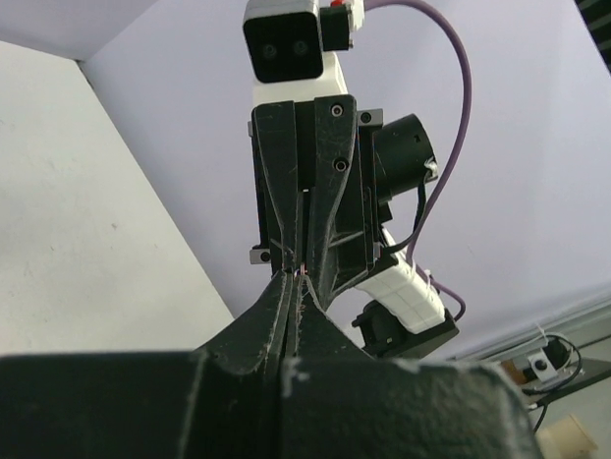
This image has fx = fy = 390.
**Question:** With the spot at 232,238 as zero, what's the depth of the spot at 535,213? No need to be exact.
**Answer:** About -13cm.

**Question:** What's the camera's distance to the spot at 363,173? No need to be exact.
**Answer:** About 23cm.

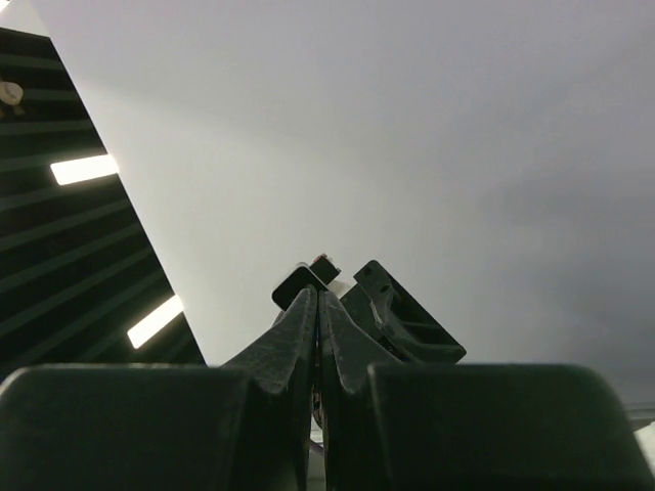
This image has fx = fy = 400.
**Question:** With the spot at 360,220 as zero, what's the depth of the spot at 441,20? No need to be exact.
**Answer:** About -13cm.

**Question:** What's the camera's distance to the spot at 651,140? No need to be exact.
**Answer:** About 54cm.

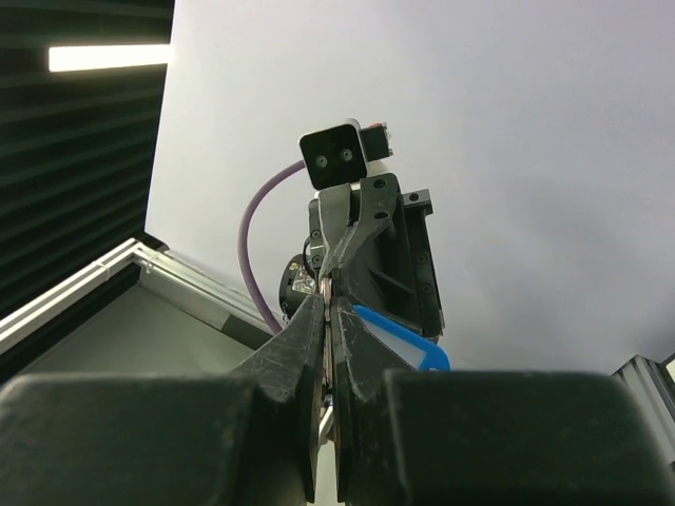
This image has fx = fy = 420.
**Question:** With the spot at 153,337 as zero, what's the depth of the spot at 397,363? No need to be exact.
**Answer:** About -301cm.

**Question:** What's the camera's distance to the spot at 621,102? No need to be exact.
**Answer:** About 52cm.

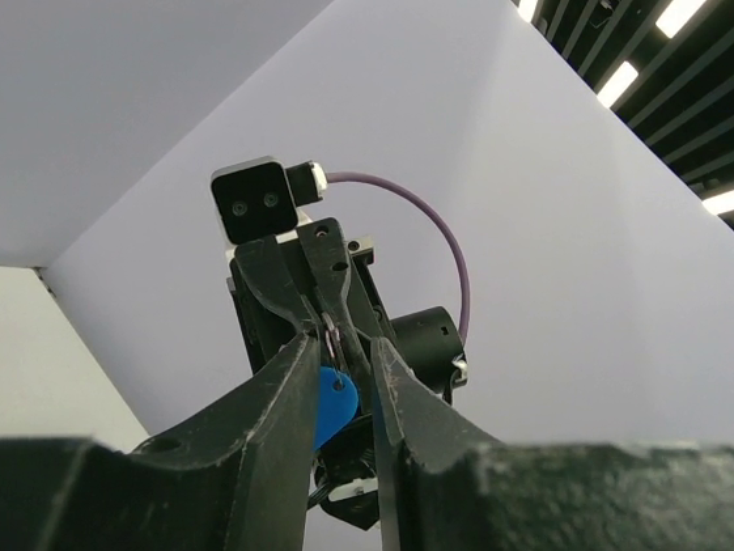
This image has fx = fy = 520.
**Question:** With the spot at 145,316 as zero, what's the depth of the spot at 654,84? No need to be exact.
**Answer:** About 174cm.

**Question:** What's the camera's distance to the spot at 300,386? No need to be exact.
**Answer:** About 11cm.

